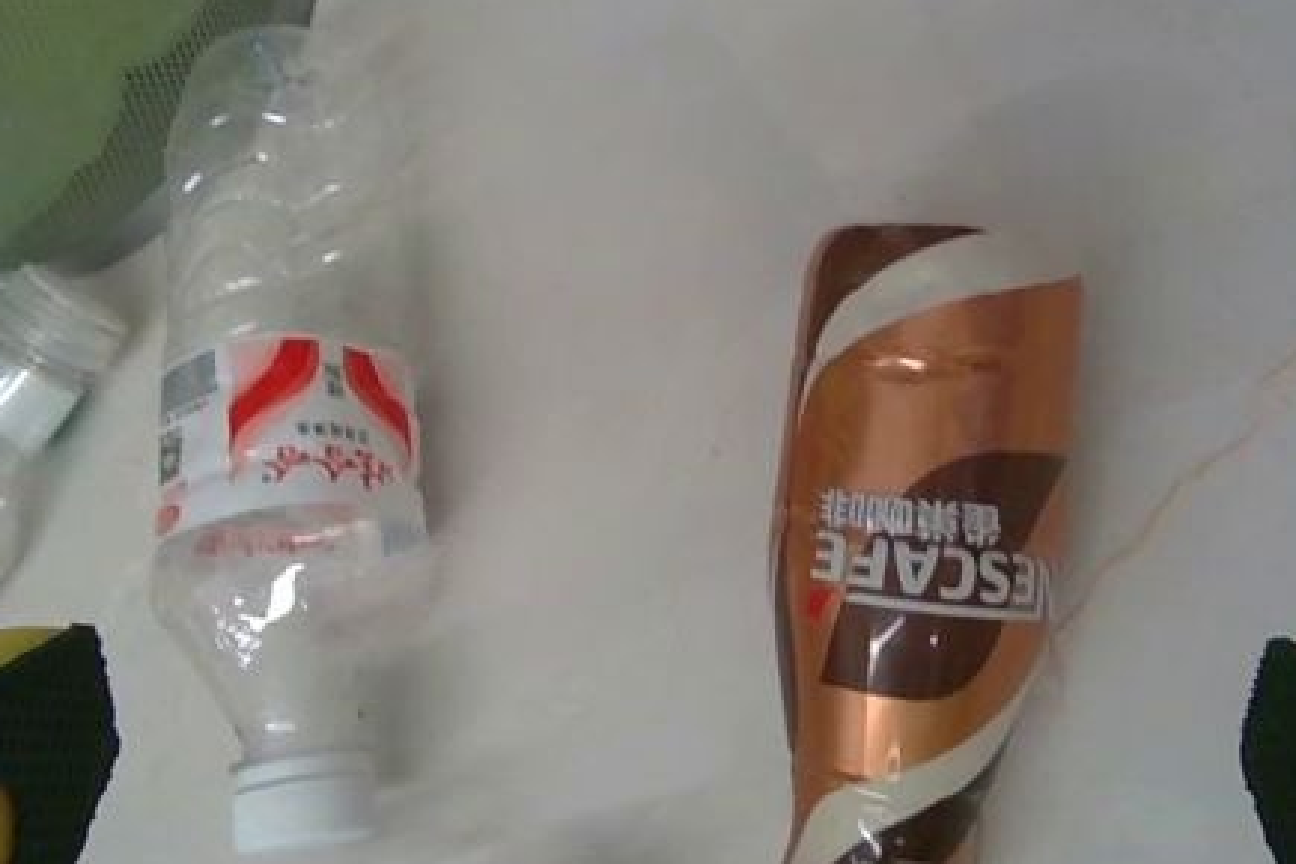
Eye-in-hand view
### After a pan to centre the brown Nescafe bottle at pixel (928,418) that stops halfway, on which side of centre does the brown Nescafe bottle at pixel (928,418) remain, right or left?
Right.

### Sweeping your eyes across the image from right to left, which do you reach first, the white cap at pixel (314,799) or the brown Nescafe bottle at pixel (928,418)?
The brown Nescafe bottle.

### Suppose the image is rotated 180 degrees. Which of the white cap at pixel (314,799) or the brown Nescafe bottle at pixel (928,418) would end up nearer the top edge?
The white cap.

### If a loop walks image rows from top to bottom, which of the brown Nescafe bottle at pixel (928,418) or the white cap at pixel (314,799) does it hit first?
The brown Nescafe bottle.

